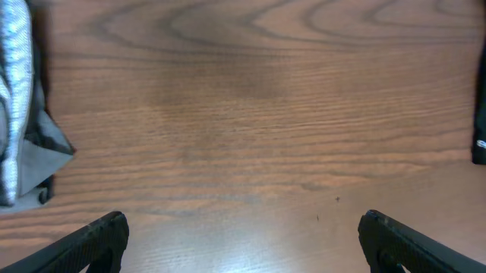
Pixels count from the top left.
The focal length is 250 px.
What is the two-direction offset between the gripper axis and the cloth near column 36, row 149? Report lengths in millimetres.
Left 219 millimeters, down 52 millimeters.
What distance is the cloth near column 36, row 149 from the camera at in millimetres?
About 256 millimeters.
